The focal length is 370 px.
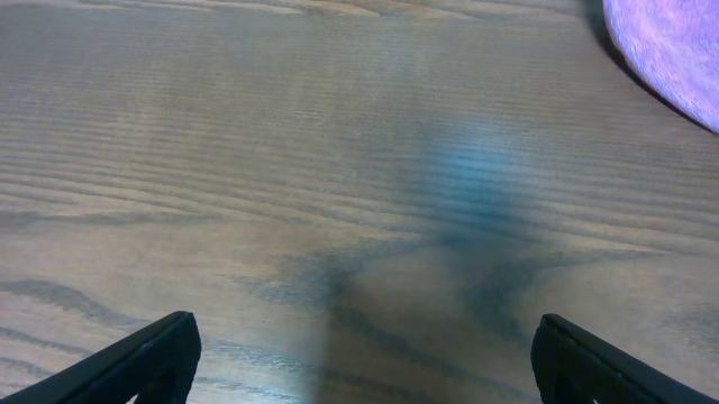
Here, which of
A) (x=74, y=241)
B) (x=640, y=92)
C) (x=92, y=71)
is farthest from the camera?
(x=92, y=71)

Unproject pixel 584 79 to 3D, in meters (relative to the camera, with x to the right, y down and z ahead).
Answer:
(0.152, -0.085, 0.247)

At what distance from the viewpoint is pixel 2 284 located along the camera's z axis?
0.676 ft

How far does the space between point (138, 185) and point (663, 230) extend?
1.016 ft

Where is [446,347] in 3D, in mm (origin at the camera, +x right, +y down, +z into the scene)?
(41, 71, 179)

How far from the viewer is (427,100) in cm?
24.5

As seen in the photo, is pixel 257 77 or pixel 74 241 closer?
pixel 74 241

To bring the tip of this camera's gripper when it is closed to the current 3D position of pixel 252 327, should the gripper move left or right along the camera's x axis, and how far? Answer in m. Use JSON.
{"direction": "left", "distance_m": 0.056}

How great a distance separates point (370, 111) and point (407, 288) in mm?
119

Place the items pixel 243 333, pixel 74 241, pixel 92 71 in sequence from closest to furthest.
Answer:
pixel 243 333 < pixel 74 241 < pixel 92 71

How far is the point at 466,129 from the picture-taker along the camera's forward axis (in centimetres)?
23.4

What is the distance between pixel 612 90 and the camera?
0.241 meters

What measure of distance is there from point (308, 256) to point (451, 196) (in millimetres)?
89

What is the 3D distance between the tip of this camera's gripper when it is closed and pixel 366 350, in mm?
94

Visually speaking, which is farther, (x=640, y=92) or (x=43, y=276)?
(x=640, y=92)

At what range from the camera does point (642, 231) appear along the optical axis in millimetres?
198

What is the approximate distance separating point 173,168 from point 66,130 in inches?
3.61

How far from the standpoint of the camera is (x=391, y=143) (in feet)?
0.761

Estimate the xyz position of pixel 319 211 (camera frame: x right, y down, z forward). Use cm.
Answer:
(-2.5, 0.5, 21.5)

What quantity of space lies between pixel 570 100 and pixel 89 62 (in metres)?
0.354

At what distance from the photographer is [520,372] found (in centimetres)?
17.3

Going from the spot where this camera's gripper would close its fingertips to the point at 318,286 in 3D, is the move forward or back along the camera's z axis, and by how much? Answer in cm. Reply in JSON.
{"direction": "forward", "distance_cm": 10.0}

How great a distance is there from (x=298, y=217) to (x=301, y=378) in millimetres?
86

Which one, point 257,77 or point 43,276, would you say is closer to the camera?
point 43,276

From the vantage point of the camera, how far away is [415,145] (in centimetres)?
23.1

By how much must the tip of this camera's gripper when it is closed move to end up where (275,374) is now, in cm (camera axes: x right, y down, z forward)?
(-4.2, 5.1, 8.3)

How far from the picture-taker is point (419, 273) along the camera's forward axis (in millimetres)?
196
